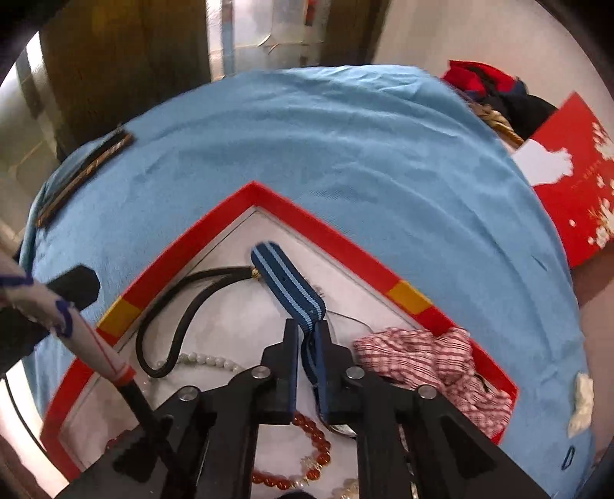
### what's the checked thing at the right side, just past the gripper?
It's a bunched-up piece of red and white checked fabric, like a scrunchie.

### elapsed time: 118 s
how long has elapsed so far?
118 s have elapsed.

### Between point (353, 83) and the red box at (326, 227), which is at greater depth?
Probably point (353, 83).

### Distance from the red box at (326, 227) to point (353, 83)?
Best guess: 0.279 m.

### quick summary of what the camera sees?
A black gripper is over a red-edged tray of hair ties and beaded jewelry sitting on a blue cloth, with some other items around it.

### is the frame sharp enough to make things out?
Yes, the main items are clear enough to make out, though the image is a bit soft overall.

